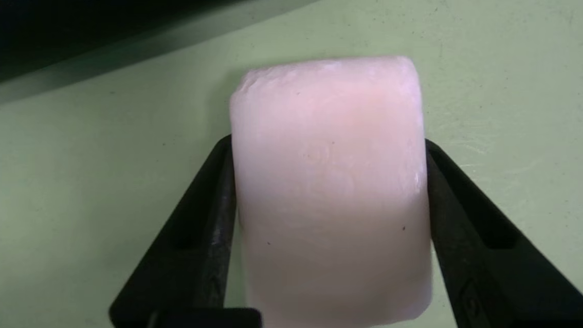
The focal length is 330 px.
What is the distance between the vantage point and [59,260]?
12.7cm

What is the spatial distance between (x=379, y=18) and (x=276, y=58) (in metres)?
0.04

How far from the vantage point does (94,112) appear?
0.398ft

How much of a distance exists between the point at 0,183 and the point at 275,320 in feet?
0.37

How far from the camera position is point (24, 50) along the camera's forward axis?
4.28 inches

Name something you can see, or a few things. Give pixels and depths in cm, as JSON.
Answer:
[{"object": "white soap bar", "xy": [329, 189], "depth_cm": 9.4}]

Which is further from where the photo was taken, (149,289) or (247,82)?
(247,82)

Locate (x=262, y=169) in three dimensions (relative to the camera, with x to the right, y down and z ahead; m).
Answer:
(-0.008, 0.002, 0.096)

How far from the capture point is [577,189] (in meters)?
0.12

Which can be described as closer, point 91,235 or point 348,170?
point 348,170

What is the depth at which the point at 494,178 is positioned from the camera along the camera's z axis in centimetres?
12.5

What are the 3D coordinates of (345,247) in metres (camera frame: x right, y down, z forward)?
(0.015, 0.024, 0.094)

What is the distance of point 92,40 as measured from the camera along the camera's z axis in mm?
114

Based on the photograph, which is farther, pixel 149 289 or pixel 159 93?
pixel 159 93

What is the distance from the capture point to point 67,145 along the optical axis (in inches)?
4.83

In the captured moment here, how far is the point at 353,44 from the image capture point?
4.69 inches

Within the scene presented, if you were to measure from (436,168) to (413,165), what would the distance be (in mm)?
11

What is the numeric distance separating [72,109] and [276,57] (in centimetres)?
7.7
